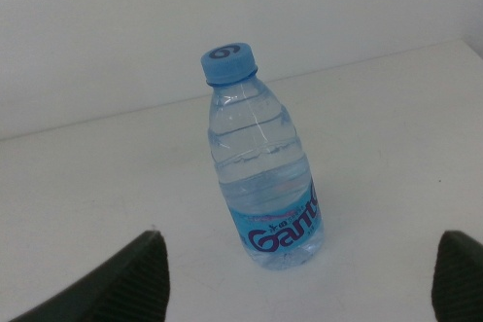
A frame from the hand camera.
Operator: How far forward until the jaws are level with the bottle at pixel 262,166?
1) 16.1 centimetres 2) 8.7 centimetres
Robot: 1)
Operator: Is the bottle at pixel 262,166 located at the right of the gripper, in this picture?
1) No 2) Yes
Robot: 1)
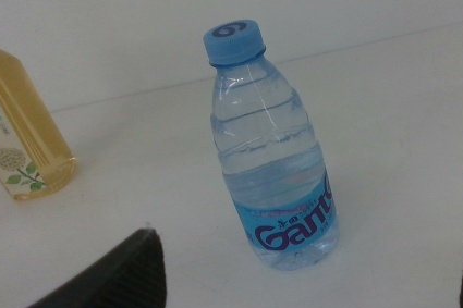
Operator: How far forward until the jaws are level with the yellow tea bottle at pixel 0,112?
1) 147.2 centimetres 2) 87.8 centimetres 3) 31.2 centimetres 4) 52.4 centimetres
Robot: 3)
Operator: Is the yellow tea bottle at pixel 0,112 located at the right of the gripper, in this picture?
1) No 2) Yes
Robot: 1)
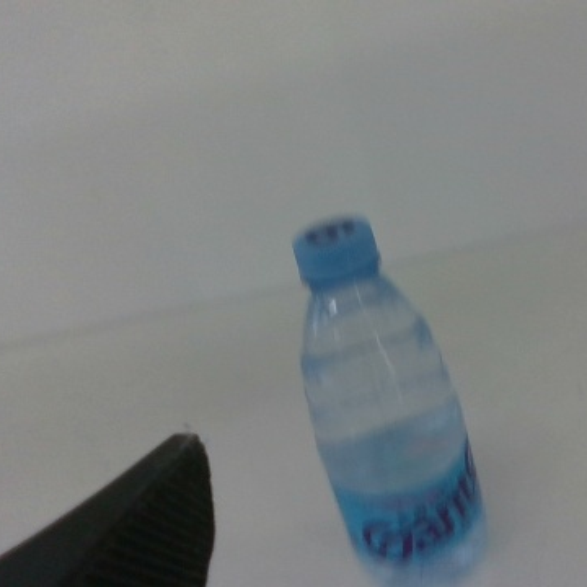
Operator: How far forward until the jaws are level with the bottle at pixel 387,416?
1) 15.7 centimetres 2) 6.0 centimetres 3) 9.7 centimetres
Robot: 1)
